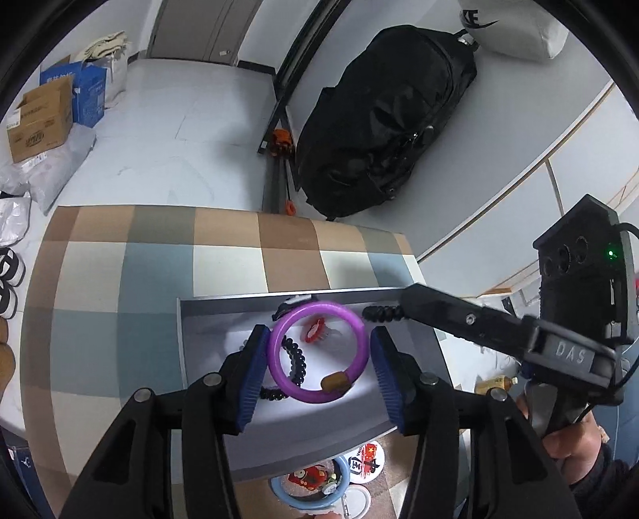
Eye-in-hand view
Question: distance from camera to the surface at (209,306)? Give it in cm. Digits only.
Answer: 12.6

Question: Determine whether the surface at (262,192) is located at a distance greater than 200cm from the camera.
Answer: No

Question: Estimate depth: the surface at (173,167). Give it in cm. Digits only.
Answer: 73.1

Question: Looking from the camera, how much further away is the surface at (354,284) than the surface at (189,458)? Give it in cm. Digits only.
Answer: 21.4

Question: I want to know how far the surface at (387,239) is from the camera. Give it in cm. Digits only.
Answer: 31.9

Question: In three-dimensional space, how far apart are the surface at (209,306) and the surface at (431,335)? Give it in cm. Digits only.
Answer: 16.6

Question: The surface at (431,335) — depth? Give it in cm. Digits only.
Answer: 18.2

